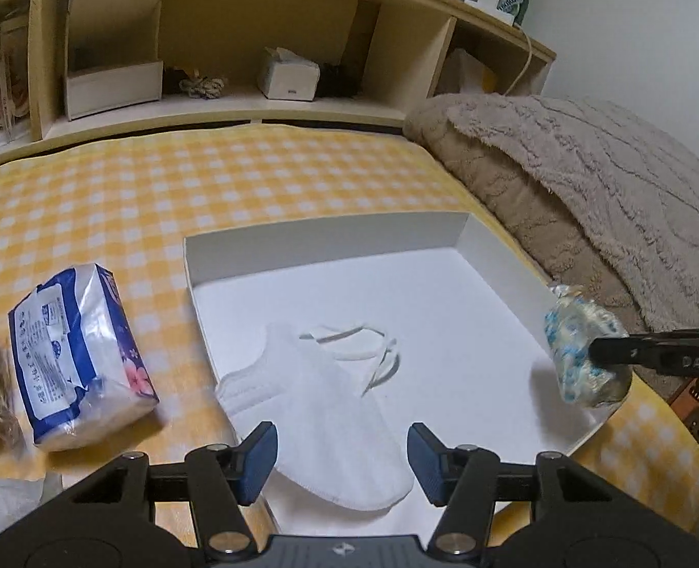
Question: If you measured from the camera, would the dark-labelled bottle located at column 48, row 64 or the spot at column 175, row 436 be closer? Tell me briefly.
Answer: I can't find the dark-labelled bottle in this picture.

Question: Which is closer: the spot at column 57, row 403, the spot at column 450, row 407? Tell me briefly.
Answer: The spot at column 57, row 403 is closest.

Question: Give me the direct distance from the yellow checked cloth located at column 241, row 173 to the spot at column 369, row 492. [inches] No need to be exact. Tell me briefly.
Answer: ~16 inches

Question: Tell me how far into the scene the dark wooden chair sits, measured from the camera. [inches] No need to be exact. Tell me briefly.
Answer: I don't see any dark wooden chair in this image.

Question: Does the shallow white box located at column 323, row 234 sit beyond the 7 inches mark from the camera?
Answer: Yes

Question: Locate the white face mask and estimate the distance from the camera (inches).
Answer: column 323, row 409, 9 inches

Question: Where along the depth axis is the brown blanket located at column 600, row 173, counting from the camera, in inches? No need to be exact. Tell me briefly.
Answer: Around 17 inches.

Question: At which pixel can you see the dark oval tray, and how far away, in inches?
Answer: The camera can't see the dark oval tray from here.

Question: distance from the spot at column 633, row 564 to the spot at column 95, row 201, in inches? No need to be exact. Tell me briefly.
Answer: That's roughly 19 inches.

